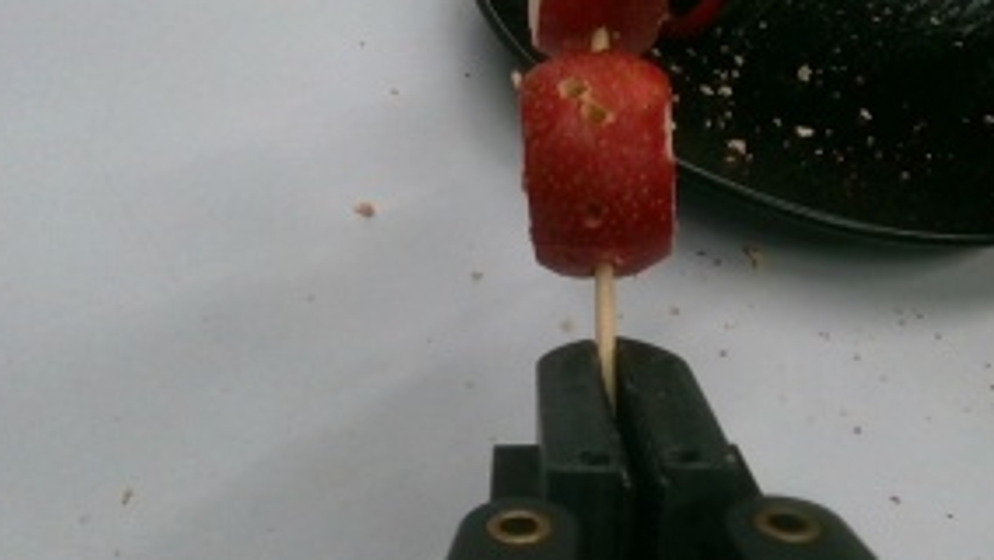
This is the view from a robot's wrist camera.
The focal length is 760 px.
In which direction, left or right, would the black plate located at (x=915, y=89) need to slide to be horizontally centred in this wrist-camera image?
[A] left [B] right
[A]
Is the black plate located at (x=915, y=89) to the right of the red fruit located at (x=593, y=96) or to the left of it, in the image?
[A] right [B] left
[A]
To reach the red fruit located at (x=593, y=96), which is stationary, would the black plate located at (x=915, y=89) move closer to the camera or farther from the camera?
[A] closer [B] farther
[A]
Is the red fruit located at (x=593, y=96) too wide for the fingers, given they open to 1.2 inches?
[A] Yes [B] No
[B]
